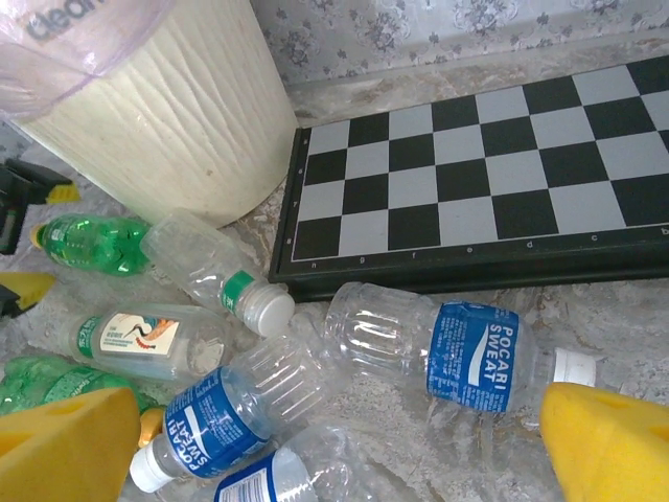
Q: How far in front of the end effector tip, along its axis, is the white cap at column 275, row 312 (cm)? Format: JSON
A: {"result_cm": 19.9}
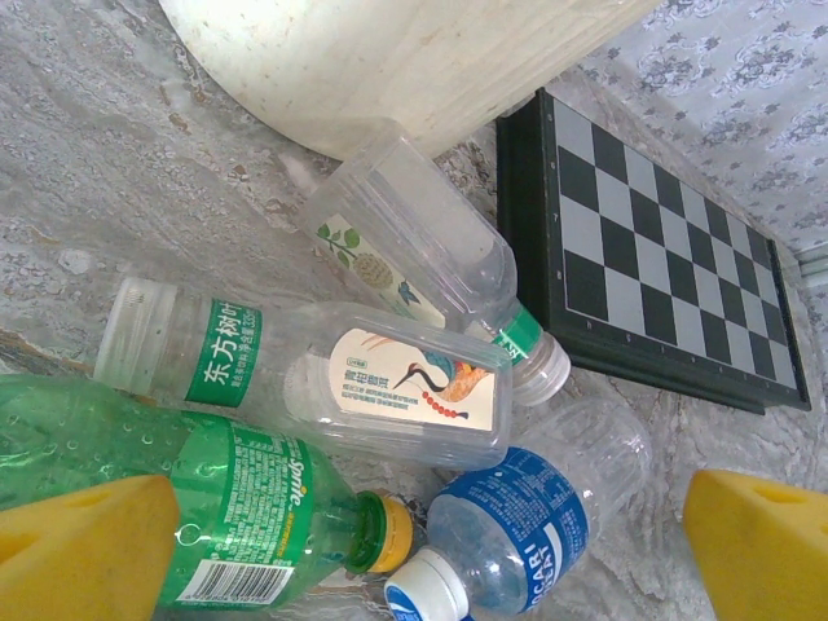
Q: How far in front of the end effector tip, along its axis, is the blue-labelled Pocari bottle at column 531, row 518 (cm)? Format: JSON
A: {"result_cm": 9.0}
